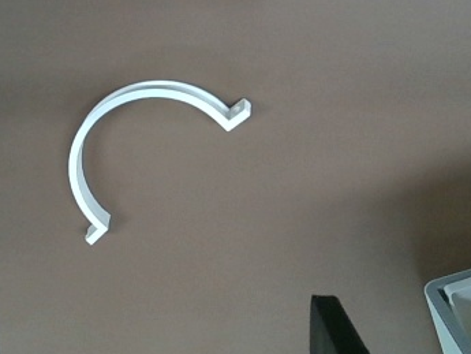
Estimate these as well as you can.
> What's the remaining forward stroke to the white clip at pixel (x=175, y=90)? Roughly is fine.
about 29 cm
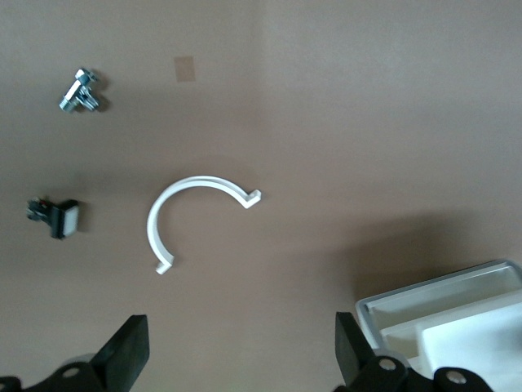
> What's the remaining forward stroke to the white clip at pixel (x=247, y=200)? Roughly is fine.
about 29 cm
